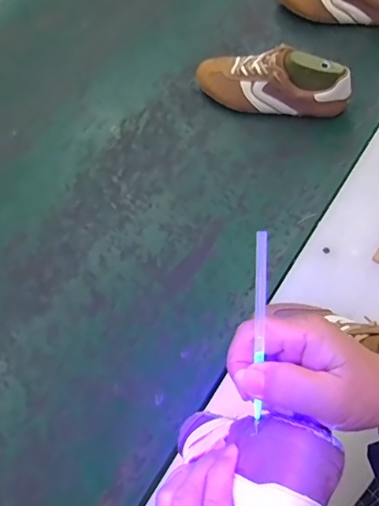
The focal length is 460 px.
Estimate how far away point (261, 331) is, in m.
0.277
